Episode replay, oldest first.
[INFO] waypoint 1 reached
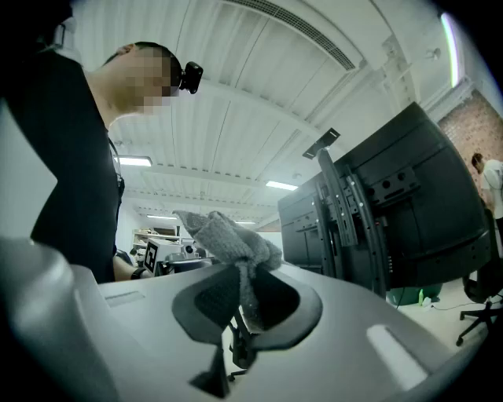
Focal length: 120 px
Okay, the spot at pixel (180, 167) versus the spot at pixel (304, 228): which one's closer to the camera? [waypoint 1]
the spot at pixel (304, 228)
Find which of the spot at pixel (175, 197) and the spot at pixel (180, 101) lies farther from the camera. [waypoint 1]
the spot at pixel (175, 197)
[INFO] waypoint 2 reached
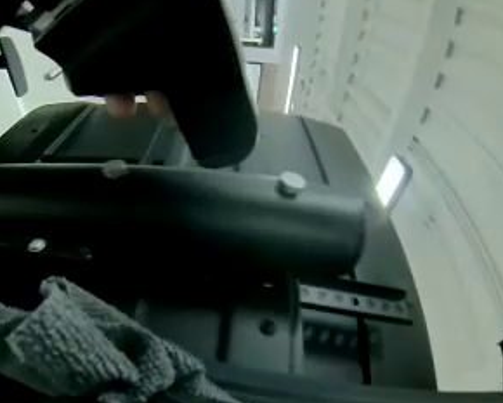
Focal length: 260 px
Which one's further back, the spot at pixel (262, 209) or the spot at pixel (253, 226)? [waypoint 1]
the spot at pixel (253, 226)
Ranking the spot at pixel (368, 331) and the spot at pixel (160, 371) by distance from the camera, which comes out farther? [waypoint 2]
the spot at pixel (368, 331)
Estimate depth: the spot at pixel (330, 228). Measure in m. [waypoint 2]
0.14 meters
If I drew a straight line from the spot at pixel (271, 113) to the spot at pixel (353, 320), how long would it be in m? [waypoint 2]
0.45 meters
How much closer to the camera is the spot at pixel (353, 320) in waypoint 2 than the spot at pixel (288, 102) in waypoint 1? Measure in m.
1.00 meters
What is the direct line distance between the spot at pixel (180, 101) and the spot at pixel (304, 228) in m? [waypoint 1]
1.93 meters
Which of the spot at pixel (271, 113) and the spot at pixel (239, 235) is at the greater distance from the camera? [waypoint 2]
the spot at pixel (271, 113)
